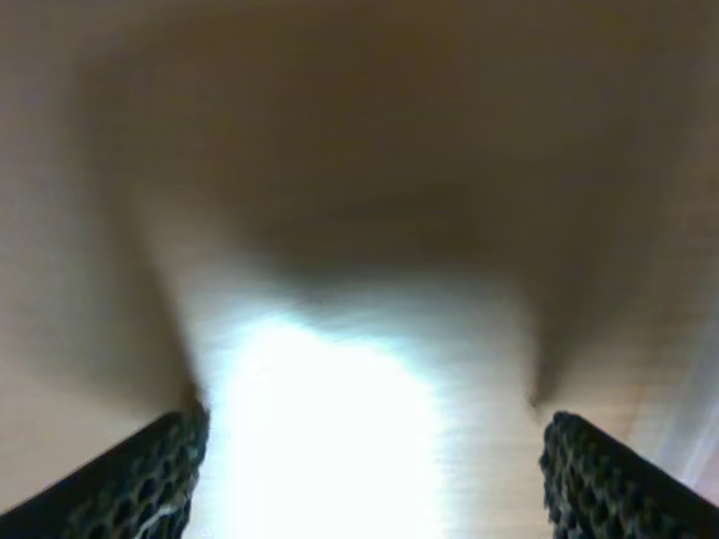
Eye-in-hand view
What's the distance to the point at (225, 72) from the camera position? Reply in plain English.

The camera sees the point at (225, 72) at a depth of 7cm.

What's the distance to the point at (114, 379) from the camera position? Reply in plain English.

The camera sees the point at (114, 379) at a depth of 10cm.

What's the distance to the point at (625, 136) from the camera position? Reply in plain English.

The camera sees the point at (625, 136) at a depth of 8cm.

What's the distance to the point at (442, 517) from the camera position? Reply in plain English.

The camera sees the point at (442, 517) at a depth of 12cm.

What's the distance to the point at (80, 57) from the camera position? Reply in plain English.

The camera sees the point at (80, 57) at a depth of 7cm.

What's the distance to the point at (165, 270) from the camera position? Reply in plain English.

The camera sees the point at (165, 270) at a depth of 9cm.

